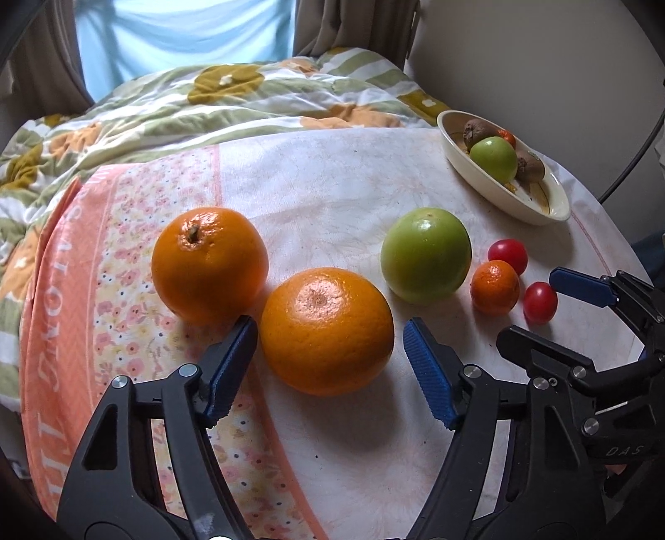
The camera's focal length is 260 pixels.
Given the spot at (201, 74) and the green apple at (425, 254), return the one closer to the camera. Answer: The nearer to the camera, of the spot at (201, 74) and the green apple at (425, 254), is the green apple at (425, 254).
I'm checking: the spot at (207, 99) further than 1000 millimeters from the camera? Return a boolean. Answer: false
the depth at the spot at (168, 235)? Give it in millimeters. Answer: The range from the camera to the spot at (168, 235) is 99 millimeters.
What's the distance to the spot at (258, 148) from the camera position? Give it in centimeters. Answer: The spot at (258, 148) lies at roughly 21.5 centimeters from the camera.
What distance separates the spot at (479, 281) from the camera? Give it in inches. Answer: From the viewpoint of this photo, the spot at (479, 281) is 5.5 inches away.
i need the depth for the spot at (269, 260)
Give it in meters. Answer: The spot at (269, 260) has a depth from the camera of 0.153 meters.
